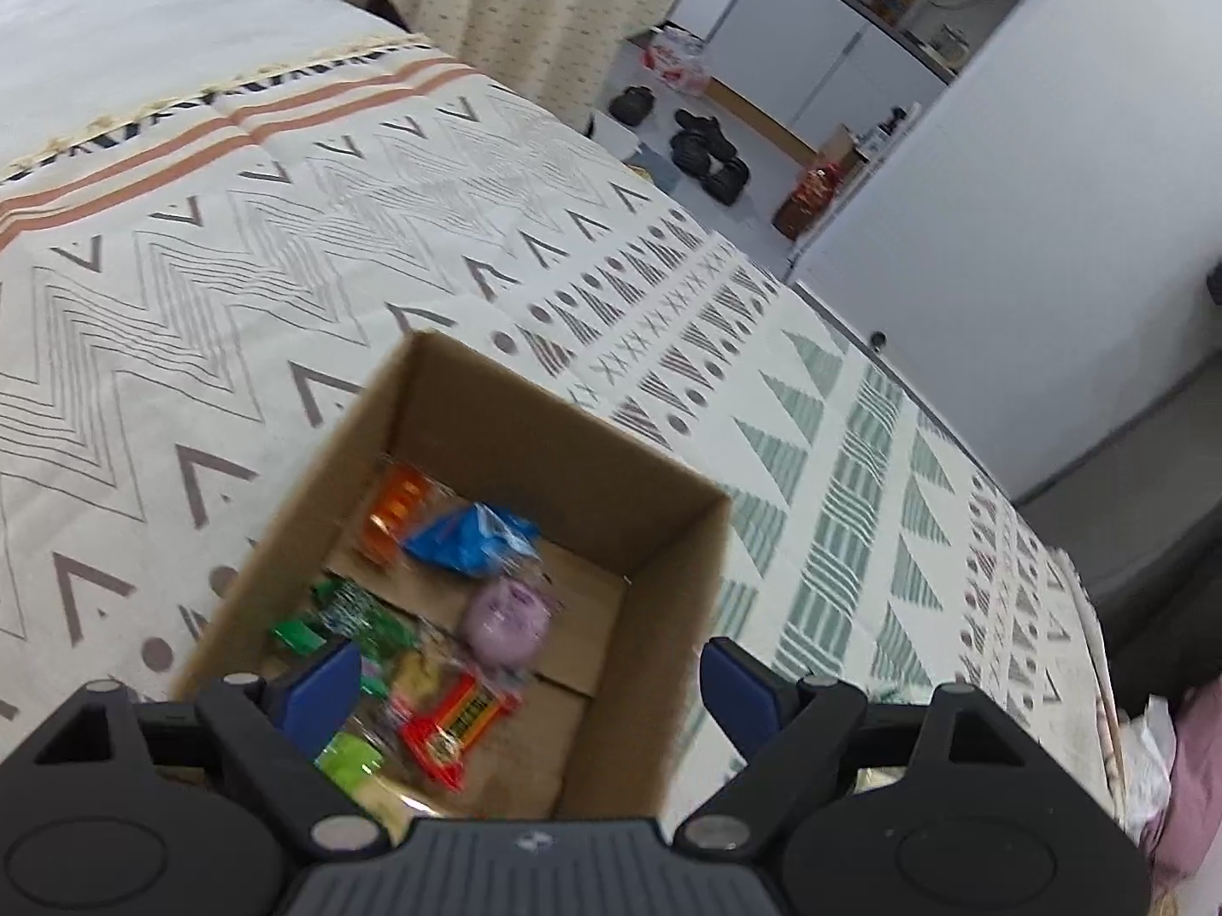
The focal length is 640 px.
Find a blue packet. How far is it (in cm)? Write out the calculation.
Location: (471, 537)
Edge pixels: (420, 525), (535, 557)
Apparent span = √((535 - 420)² + (557 - 525)²) = 119 px
True span ≈ 5.4 cm
Depth = focal length · true span / apparent span = 640 · 5.4 / 119 = 29.0 cm
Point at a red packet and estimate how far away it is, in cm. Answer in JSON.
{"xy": [458, 725], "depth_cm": 24.3}
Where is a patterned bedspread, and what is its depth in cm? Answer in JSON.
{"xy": [112, 353], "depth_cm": 28.2}
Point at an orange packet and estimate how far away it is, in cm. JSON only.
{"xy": [398, 511], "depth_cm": 27.1}
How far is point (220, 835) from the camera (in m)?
0.06
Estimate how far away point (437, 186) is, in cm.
46.8
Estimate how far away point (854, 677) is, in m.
0.37
